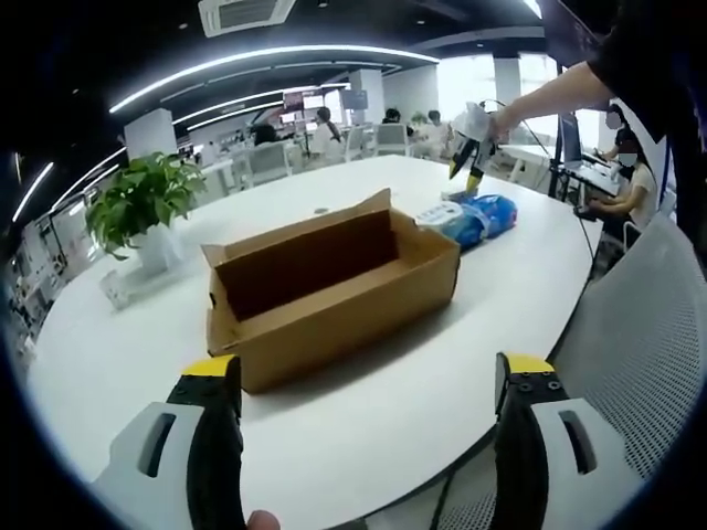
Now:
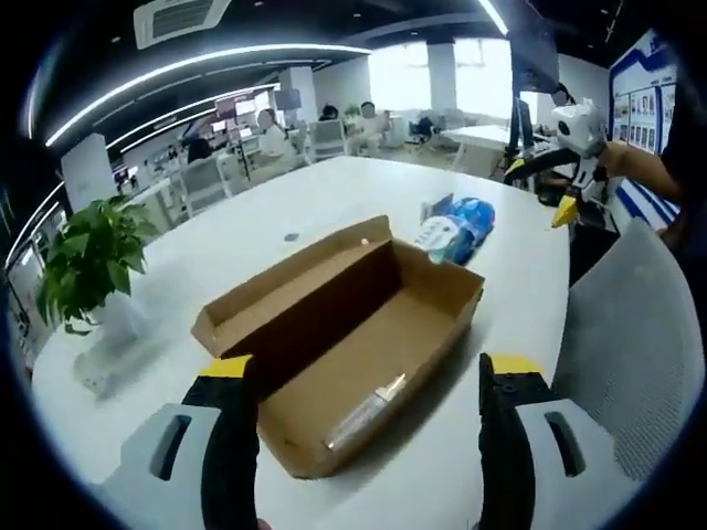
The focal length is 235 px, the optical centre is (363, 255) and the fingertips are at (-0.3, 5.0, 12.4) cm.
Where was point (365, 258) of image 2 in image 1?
[359, 219]
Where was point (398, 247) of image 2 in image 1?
[393, 216]
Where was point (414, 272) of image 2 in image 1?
[407, 241]
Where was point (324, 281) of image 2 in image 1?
[316, 229]
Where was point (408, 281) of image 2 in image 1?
[401, 250]
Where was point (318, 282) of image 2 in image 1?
[312, 230]
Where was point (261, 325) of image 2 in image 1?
[252, 251]
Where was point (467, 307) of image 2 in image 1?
[433, 265]
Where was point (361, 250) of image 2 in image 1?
[361, 213]
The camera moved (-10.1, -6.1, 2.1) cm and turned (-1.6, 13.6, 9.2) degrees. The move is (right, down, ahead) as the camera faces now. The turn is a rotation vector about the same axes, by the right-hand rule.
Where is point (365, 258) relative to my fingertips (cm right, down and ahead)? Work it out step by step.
Same point in image 1: (359, 219)
Lens distortion: small
With the camera's turn undone = (359, 219) rotated by (1.6, -13.6, -9.2) degrees = (295, 217)
Shift in x = 295 - 365 = -70 px
Pixels from centre = 295 - 363 = -68 px
Depth = (focal length * move right - pixels from centre * move ahead) / shift = (235 * (-10.1) - (-68) * 2.1) / (-70) = (-2373.5 - (-142.8)) / (-70) = -2230.7 / (-70) = 31.9 cm
Right of the camera = (x - centre x) * depth / focal length = (365 - 363) * 31.9 / 235 = 0.3 cm
Down from the camera = (y - centre y) * depth / focal length = (258 - 255) * 31.9 / 235 = 0.4 cm
Offset = (right, down, depth) - fingertips = (0.3, 0.4, 31.9) - (-0.3, 5.0, 12.4) = (0.6, -4.6, 19.5) cm
Would the fingertips close on that exact spot? no
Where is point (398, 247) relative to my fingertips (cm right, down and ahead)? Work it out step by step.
Same point in image 1: (393, 216)
Lens distortion: small
With the camera's turn undone = (393, 216) rotated by (1.6, -13.6, -9.2) degrees = (330, 209)
Shift in x = 330 - 398 = -68 px
Pixels from centre = 330 - 363 = -33 px
Depth = (focal length * move right - pixels from centre * move ahead) / shift = (235 * (-10.1) - (-33) * 2.1) / (-68) = (-2373.5 - (-69.3)) / (-68) = -2304.2 / (-68) = 33.9 cm
Right of the camera = (x - centre x) * depth / focal length = (398 - 363) * 33.9 / 235 = 5.0 cm
Down from the camera = (y - centre y) * depth / focal length = (247 - 255) * 33.9 / 235 = -1.2 cm
Offset = (right, down, depth) - fingertips = (5.0, -1.2, 33.9) - (-0.3, 5.0, 12.4) = (5.3, -6.2, 21.5) cm
Would the fingertips close on that exact spot? no
